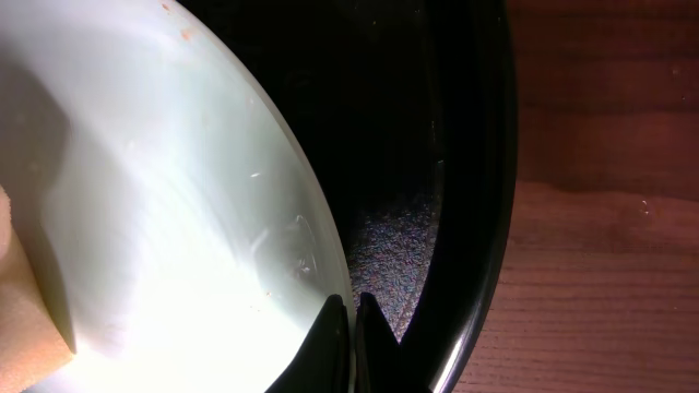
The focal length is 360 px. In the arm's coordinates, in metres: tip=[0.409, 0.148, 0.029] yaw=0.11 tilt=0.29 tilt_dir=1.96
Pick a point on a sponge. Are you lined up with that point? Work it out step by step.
Sponge: at (35, 353)
Going straight down, the gripper lands at: (354, 276)
Gap right in the picture ≈ -0.107 m
Gap up in the picture ≈ -0.023 m
Picture right, in the arm's axes = (cos(yaw), sin(yaw)) = (cos(0.11), sin(0.11)) = (0.994, 0.110)
Picture up, in the arm's axes = (-sin(yaw), cos(yaw)) = (-0.110, 0.994)
Move = gap right × picture right + gap up × picture up = -0.107 × (0.994, 0.110) + (-0.023) × (-0.110, 0.994) = (-0.104, -0.035) m
New position = tip + move = (0.409, 0.148) + (-0.104, -0.035) = (0.305, 0.113) m
Length of the move = √((-0.104)² + (-0.035)²) = 0.110 m
Lined up (within 0.02 m)? 0.110 ≥ 0.02, so no
